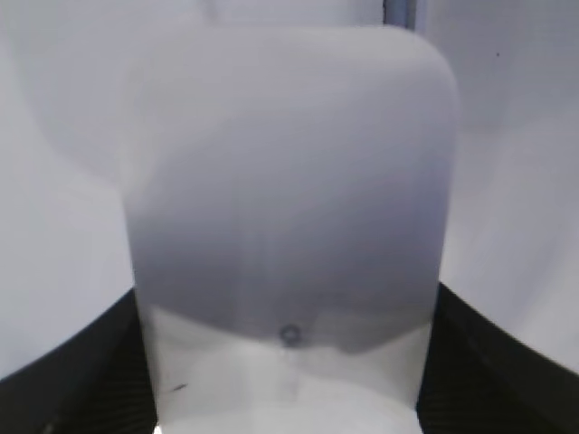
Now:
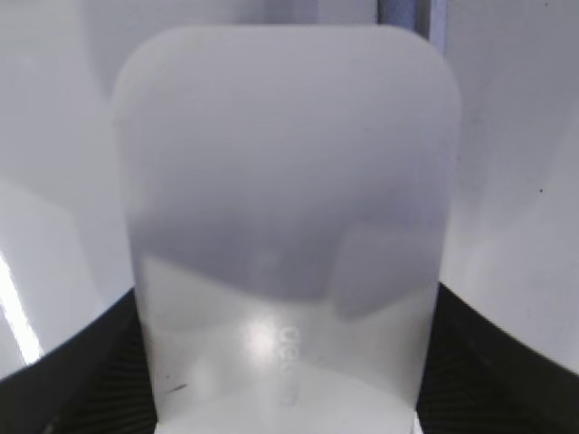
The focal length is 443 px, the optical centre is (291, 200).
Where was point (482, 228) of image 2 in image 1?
[455, 82]
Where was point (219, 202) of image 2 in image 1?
out of view
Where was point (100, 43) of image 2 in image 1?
out of view
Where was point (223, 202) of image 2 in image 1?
out of view
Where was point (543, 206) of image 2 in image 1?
[500, 68]
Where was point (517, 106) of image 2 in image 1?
out of view
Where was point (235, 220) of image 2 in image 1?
out of view
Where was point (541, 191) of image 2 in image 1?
[499, 55]
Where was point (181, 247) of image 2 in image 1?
out of view
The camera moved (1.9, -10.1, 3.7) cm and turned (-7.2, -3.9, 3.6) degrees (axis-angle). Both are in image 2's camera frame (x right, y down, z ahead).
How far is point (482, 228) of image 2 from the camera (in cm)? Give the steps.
Match in image 1: (455, 82)
Lens distortion: small
With the camera's turn undone = (455, 82) rotated by (7.2, 3.9, -3.6) degrees = (488, 4)
Disparity in y = 4 - 228 = -224 px
Pixels from centre = 4 - 200 = -196 px
Depth = (focal length * move down - pixels from centre * move ahead) / disparity = (443 * (-10.1) - (-196) * 3.7) / (-224) = (-4474.3 - (-725.2)) / (-224) = -3749.1 / (-224) = 16.7 cm
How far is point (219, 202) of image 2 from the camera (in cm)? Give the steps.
Match in image 1: out of view, so can't triangulate
Estimated depth ≈ 8.5 cm
